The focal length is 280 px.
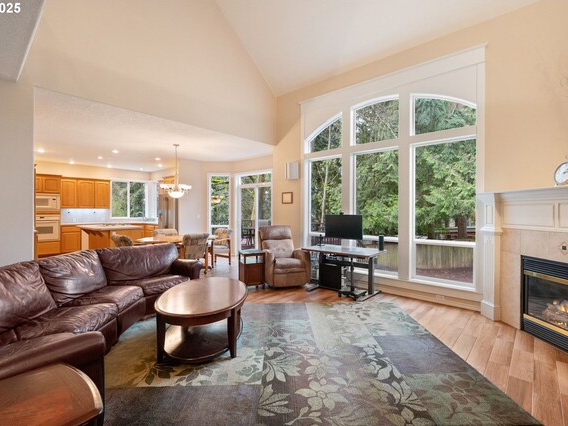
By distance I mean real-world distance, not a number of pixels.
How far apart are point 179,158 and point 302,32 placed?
4.55 meters

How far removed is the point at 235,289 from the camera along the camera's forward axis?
3.00m

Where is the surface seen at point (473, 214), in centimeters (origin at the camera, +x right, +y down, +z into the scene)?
(266, 2, 380)

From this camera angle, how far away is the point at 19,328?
7.54 ft

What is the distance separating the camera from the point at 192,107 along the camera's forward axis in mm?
4782

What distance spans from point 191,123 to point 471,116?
14.0 feet

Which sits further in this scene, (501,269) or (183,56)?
(183,56)

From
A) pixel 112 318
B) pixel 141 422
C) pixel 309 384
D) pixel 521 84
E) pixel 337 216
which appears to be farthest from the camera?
pixel 337 216

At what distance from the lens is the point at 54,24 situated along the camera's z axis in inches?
137

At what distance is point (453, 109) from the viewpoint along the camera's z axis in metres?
3.96

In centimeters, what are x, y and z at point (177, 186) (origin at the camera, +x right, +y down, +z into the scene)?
(-227, -57, 609)

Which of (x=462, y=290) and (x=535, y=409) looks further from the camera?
(x=462, y=290)

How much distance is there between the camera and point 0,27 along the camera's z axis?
218 centimetres

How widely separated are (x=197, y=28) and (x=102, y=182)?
20.8 feet

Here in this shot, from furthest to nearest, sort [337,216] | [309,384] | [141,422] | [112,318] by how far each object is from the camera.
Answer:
1. [337,216]
2. [112,318]
3. [309,384]
4. [141,422]

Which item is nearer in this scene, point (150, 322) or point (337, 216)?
point (150, 322)

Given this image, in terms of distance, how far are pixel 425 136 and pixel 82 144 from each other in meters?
6.73

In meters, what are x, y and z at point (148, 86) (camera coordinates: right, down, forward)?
(-2.02, -1.90, 4.27)

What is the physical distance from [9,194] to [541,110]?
6.20 meters

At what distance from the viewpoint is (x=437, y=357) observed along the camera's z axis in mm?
2489

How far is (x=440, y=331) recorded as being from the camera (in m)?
3.06

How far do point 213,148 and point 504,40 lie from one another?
5.38 m

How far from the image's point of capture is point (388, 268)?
4.65 metres
